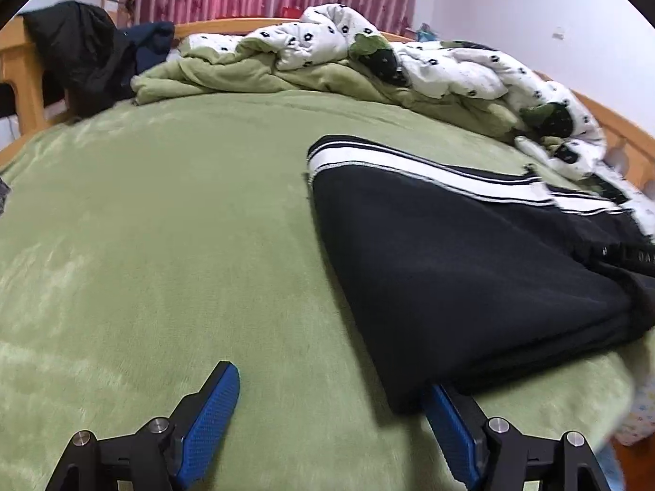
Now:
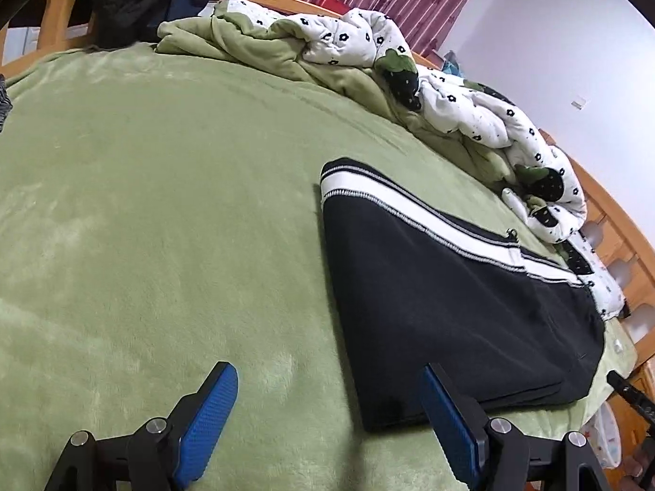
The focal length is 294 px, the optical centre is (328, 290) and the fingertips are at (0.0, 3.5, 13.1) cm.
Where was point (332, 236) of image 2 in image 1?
[324, 212]
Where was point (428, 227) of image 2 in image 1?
[435, 178]
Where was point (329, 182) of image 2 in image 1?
[315, 162]
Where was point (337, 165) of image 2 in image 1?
[320, 145]
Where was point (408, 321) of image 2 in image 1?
[426, 279]
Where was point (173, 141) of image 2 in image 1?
[157, 175]
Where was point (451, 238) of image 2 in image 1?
[464, 185]
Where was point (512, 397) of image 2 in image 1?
[577, 334]
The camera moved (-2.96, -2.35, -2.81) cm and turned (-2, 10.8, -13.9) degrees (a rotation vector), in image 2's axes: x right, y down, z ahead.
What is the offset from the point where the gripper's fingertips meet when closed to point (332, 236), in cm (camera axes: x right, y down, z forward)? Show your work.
In image 1: (324, 212)
Lens distortion: small
Corrected for the turn = (324, 212) rotated by (2, -10.8, 13.9) degrees = (289, 194)
Shift in x = 289 - 332 = -43 px
Pixels from centre = 289 - 328 = -39 px
Depth = (focal length * move right - pixels from centre * move ahead) / shift = (294 * (-2.96) - (-39) * (-2.81)) / (-43) = (-870.24 - 109.59) / (-43) = -979.83 / (-43) = 22.8 cm
Right of the camera = (x - centre x) * depth / focal length = (332 - 328) * 22.8 / 294 = 0.3 cm
Down from the camera = (y - centre y) * depth / focal length = (236 - 290) * 22.8 / 294 = -4.2 cm
Offset = (right, down, depth) - fingertips = (0.3, -4.2, 22.8) - (0.0, 3.5, 13.1) = (0.3, -7.7, 9.7) cm
Between the fingers? no
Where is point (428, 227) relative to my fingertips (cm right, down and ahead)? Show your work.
In image 1: (435, 178)
Lens distortion: too large to triangulate
Estimated depth: about 28.4 cm
Right of the camera: about 10.3 cm
Down from the camera: about -6.5 cm
Offset = (right, down, depth) - fingertips = (10.3, -6.5, 28.4) - (0.0, 3.5, 13.1) = (10.3, -10.0, 15.3) cm
Between the fingers? no
